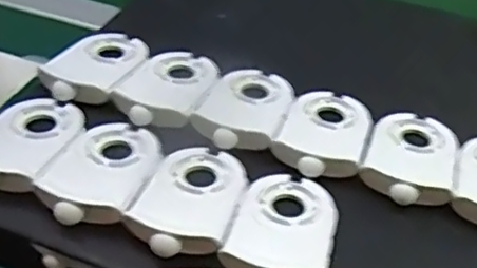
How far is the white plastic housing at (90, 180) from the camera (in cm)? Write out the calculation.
Endpoints: (147, 130), (57, 221)
True span ≈ 7.9 cm
Span in the image = √((147 - 57)² + (221 - 130)²) = 128 px
Focal length ≈ 670 px
Depth = focal length · true span / span in the image = 670 · 7.9 / 128 = 41.4 cm
